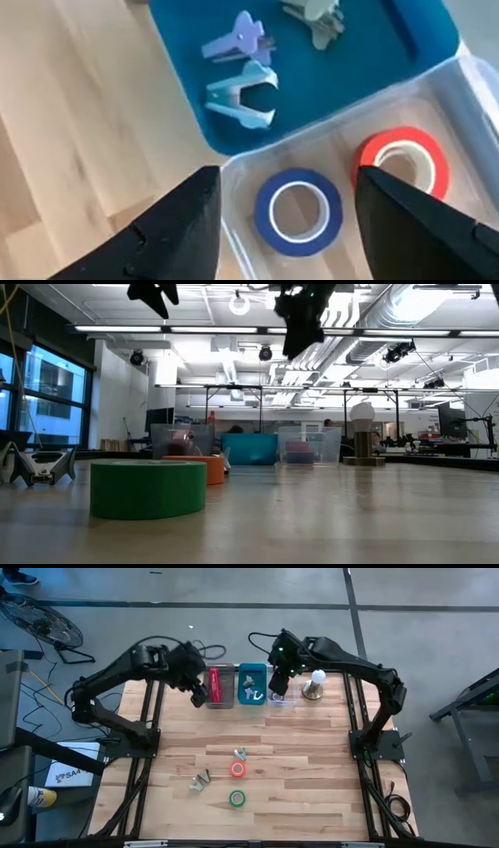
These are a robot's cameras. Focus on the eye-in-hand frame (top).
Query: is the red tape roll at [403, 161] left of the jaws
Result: No
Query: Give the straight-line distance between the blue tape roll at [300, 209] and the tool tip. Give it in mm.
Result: Roughly 235mm
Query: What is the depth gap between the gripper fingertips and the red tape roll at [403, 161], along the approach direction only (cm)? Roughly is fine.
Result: Roughly 19cm
